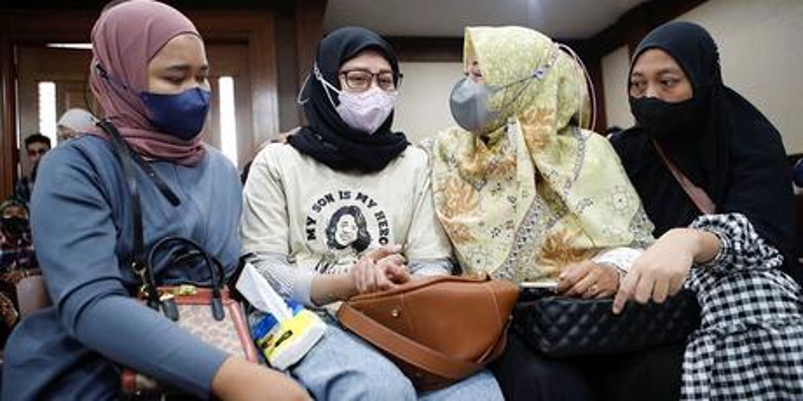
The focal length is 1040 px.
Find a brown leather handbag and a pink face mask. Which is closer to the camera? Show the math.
Brown leather handbag: pixel (435, 325), depth: about 175.1 cm
Pink face mask: pixel (362, 107), depth: about 211.3 cm
Depths: 175.1 < 211.3
Closer to the camera: brown leather handbag
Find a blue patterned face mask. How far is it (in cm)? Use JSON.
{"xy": [178, 112], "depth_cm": 179.4}
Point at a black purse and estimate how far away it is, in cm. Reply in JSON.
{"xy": [601, 323], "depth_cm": 179.2}
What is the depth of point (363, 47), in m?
2.13
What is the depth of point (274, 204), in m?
2.02
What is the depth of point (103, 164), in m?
1.71
